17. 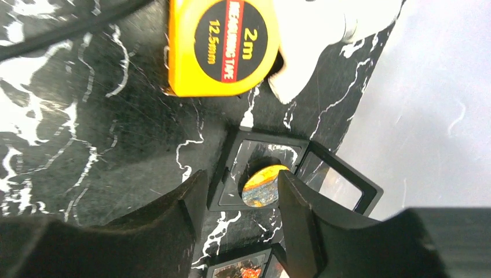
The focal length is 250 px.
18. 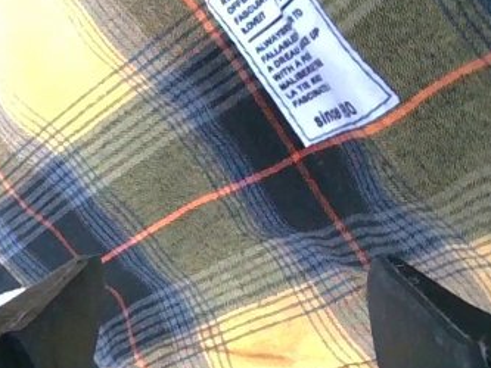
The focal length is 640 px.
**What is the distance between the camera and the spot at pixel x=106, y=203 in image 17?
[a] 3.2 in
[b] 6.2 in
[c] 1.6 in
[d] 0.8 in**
b

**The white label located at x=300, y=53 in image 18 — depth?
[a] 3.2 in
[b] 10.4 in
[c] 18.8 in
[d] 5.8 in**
d

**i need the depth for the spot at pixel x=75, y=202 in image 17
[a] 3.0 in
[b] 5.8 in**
b

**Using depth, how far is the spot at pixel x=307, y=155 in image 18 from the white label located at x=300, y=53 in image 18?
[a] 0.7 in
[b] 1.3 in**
b

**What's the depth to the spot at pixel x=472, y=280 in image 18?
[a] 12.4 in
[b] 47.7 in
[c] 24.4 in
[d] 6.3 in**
d

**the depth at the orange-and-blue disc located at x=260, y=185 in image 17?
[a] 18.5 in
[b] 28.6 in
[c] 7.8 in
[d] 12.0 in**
c

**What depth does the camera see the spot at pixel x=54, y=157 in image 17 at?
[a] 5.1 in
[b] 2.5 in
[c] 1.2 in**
a

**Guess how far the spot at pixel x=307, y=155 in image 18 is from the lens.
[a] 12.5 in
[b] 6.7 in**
b

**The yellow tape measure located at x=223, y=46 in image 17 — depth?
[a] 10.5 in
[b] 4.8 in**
b

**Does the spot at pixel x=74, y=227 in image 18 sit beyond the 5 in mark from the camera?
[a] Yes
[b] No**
a

